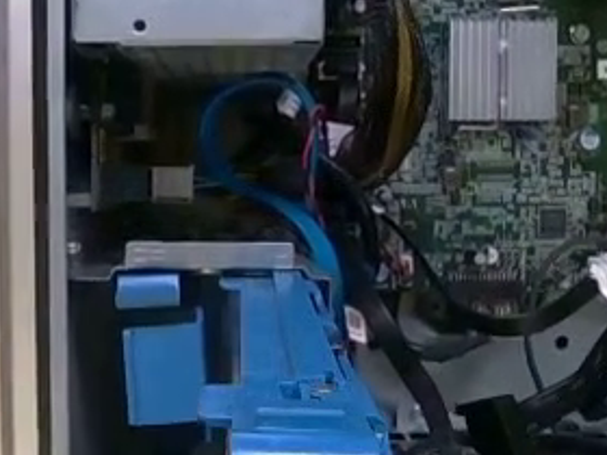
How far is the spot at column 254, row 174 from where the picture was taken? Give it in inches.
11.6 in
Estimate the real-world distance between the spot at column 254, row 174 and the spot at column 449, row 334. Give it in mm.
123 mm
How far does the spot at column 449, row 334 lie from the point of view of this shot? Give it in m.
0.366 m
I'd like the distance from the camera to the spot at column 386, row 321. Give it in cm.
26.3 cm
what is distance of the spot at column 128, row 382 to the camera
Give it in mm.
223 mm
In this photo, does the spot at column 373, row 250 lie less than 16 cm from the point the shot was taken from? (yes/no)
no
